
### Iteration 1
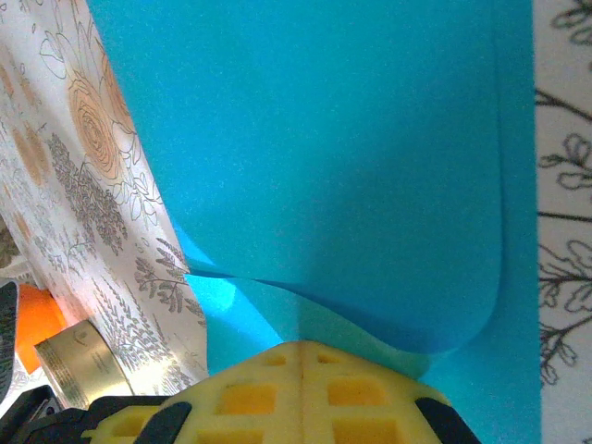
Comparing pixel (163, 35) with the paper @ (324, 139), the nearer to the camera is the paper @ (324, 139).
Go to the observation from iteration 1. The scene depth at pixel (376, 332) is 8 cm.
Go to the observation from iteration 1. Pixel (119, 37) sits 10 cm from the camera.

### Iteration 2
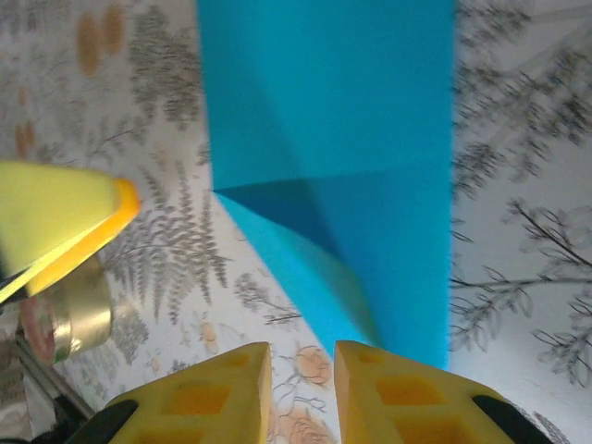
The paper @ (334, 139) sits 13 cm from the camera.
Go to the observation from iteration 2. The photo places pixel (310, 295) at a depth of 14 cm.
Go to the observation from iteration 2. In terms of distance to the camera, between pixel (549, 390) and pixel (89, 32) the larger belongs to pixel (89, 32).
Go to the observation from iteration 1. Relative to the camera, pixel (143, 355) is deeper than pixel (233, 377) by 15 cm.
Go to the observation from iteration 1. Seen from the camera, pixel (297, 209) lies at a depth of 8 cm.
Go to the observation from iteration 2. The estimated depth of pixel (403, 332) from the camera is 12 cm.
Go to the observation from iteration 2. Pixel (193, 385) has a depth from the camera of 7 cm.
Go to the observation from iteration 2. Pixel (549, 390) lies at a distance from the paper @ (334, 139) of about 10 cm.
